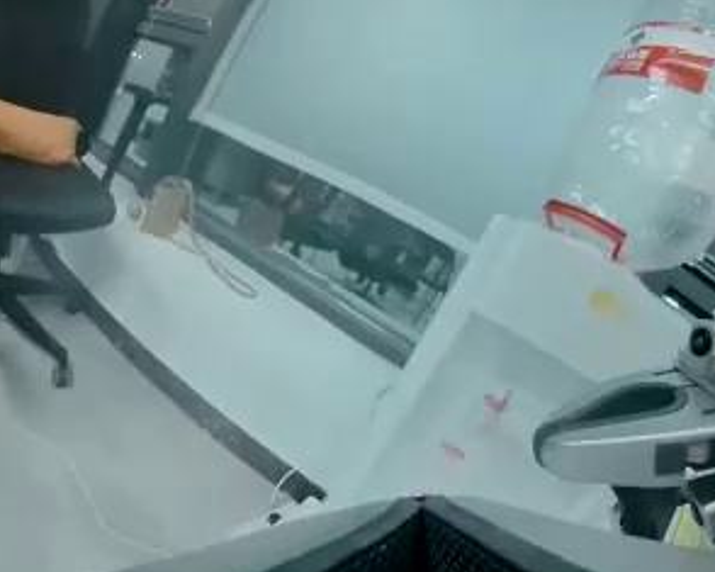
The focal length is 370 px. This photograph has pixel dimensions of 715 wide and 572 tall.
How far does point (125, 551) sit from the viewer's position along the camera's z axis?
1.897ft

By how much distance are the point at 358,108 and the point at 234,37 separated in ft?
2.065

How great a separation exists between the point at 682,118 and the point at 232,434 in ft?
3.795

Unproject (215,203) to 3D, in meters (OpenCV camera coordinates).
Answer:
(-0.570, -0.334, 1.450)

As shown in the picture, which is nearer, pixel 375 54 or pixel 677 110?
pixel 677 110

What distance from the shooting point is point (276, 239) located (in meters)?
1.339

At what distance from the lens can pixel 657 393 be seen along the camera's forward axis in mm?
165

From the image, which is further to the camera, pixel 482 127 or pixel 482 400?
pixel 482 127

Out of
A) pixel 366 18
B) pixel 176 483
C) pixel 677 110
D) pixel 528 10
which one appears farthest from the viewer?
pixel 366 18

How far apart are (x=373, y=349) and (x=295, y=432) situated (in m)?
0.354

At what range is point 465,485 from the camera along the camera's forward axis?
15.61 inches

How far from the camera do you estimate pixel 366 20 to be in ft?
3.723

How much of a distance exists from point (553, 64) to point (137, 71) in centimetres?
189.5

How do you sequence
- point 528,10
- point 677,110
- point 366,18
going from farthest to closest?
point 366,18
point 528,10
point 677,110

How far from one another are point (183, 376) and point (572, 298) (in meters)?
1.049

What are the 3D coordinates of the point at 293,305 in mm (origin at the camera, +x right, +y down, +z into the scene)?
(-204, 60, 1163)

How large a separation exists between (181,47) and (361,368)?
1509mm

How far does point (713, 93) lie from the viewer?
28.1 centimetres

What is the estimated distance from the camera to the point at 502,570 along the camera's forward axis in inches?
2.18

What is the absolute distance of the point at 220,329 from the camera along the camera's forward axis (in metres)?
0.990

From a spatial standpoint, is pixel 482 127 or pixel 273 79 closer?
pixel 482 127

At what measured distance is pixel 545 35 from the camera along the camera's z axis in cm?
92.2

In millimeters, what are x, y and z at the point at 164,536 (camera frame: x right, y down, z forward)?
(-435, 523, 653)
